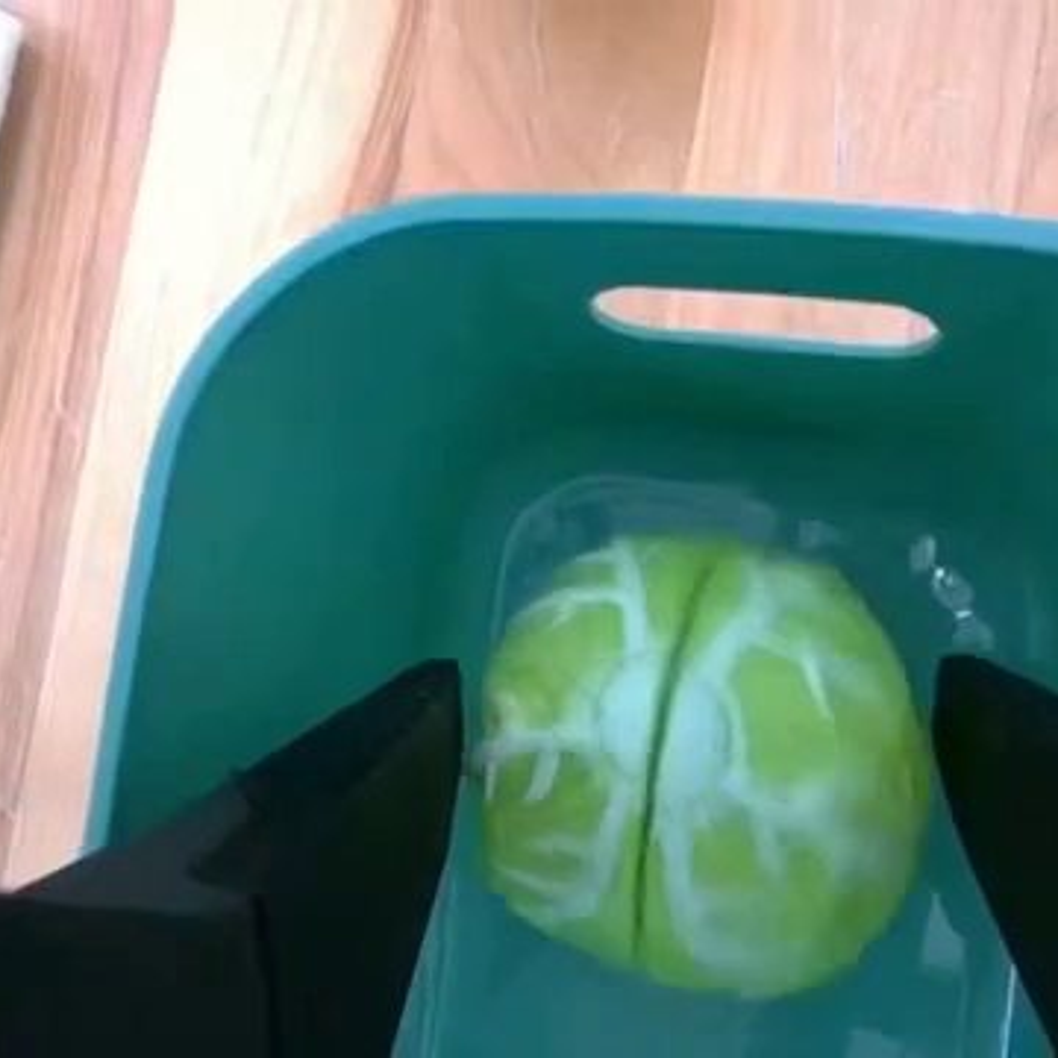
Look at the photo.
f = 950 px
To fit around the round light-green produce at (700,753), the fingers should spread 5cm.
